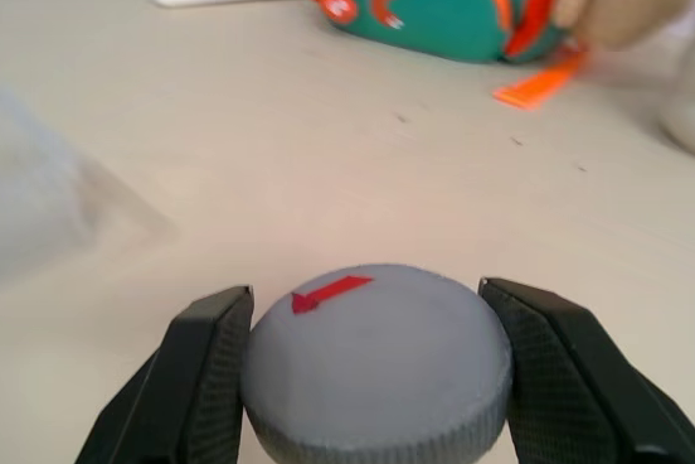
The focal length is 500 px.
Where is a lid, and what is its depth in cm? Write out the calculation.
Pixel: (375, 372)
Endpoints: (241, 378), (511, 378)
Size in the image = 511 - 241 = 270 px
Real size ≈ 4.4 cm
Depth = focal length · real size / size in the image = 500 · 4.4 / 270 = 8.1 cm
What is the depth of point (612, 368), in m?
0.06
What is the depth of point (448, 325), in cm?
8.5
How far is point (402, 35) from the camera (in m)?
0.38
